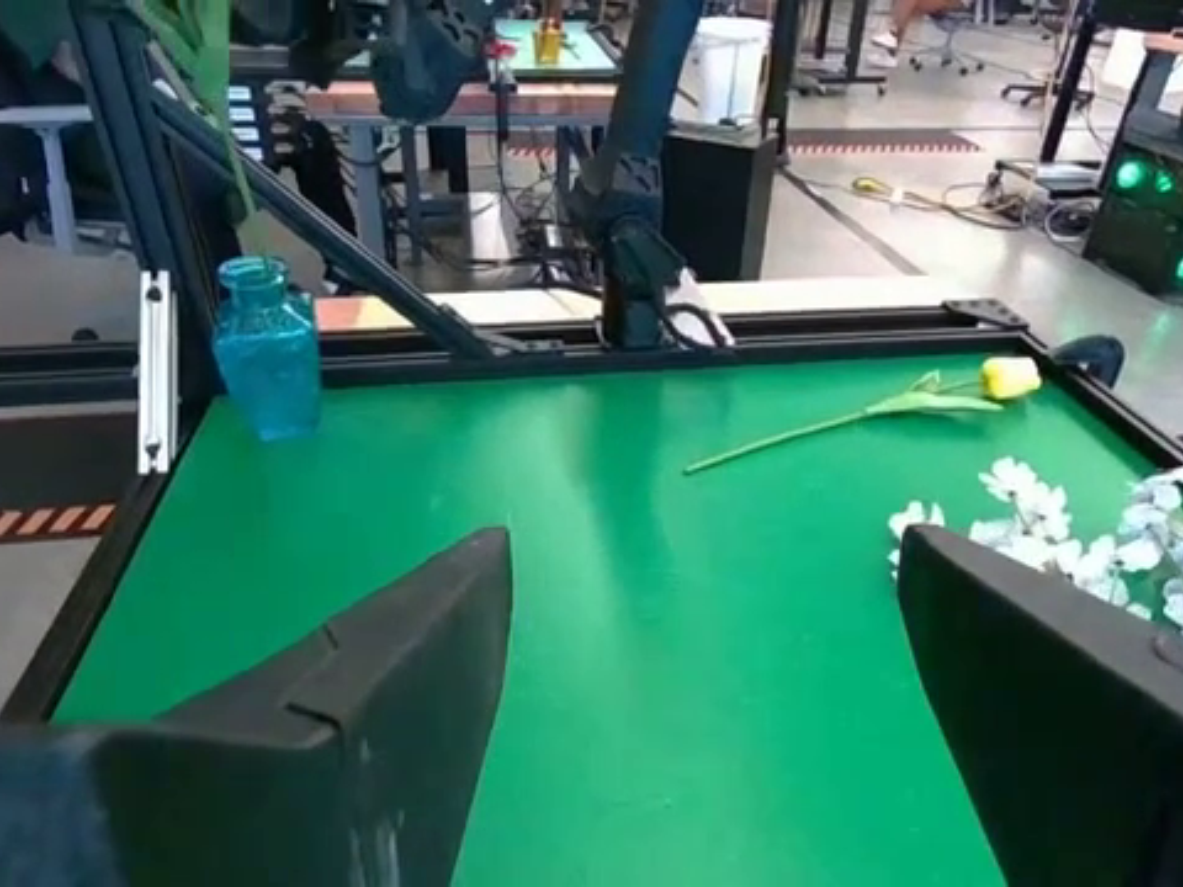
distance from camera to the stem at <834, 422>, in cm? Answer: It's about 63.4 cm away.
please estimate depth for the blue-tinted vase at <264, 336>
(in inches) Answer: Approximately 21.5 in.
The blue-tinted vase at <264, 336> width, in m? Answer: Around 0.065 m across.
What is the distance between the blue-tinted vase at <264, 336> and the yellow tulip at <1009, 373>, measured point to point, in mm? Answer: I'd say 578 mm.
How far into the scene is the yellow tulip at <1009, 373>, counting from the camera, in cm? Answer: It's roughly 65.9 cm from the lens.
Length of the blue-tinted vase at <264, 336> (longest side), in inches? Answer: Estimated 5.2 in.
